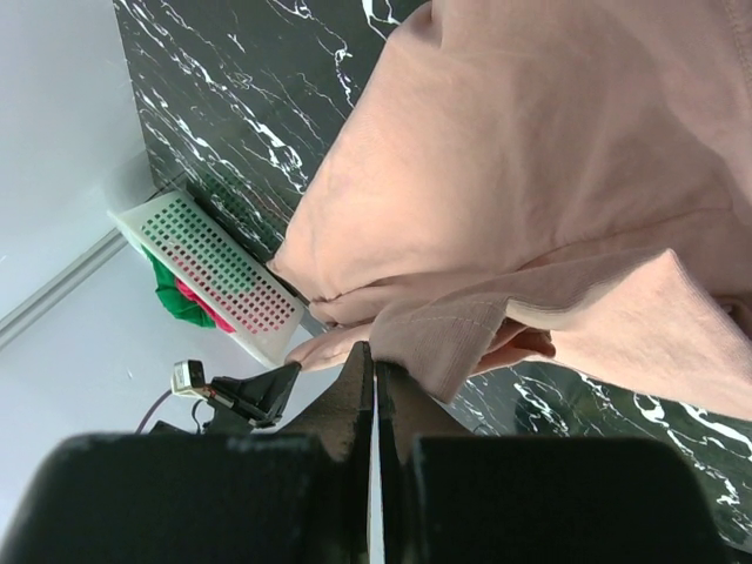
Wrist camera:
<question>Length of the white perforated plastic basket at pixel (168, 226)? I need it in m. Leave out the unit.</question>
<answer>0.294</answer>
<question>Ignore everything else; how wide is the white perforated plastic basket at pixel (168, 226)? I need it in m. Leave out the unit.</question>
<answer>0.097</answer>
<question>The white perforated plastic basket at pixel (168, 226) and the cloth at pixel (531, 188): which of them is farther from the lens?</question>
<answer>white perforated plastic basket</answer>
